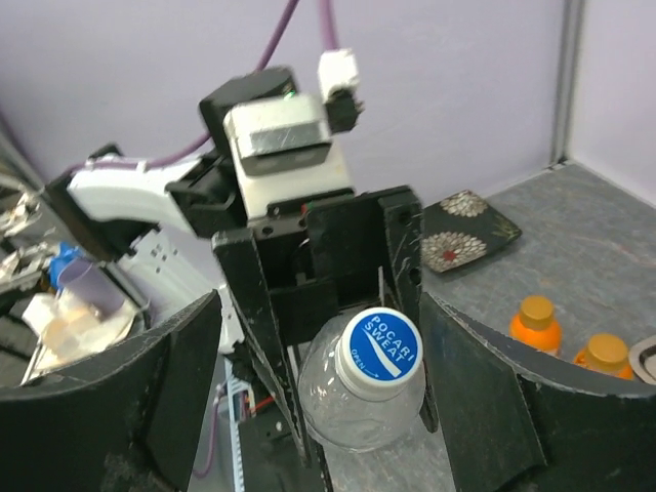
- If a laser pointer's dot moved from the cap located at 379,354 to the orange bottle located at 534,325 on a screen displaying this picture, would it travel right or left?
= right
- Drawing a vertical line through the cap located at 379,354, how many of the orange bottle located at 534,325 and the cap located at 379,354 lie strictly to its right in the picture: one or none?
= one
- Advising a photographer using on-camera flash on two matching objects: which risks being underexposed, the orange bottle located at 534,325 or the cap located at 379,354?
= the orange bottle
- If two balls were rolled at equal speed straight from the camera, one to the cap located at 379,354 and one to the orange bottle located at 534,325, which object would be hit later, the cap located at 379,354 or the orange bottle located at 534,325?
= the orange bottle
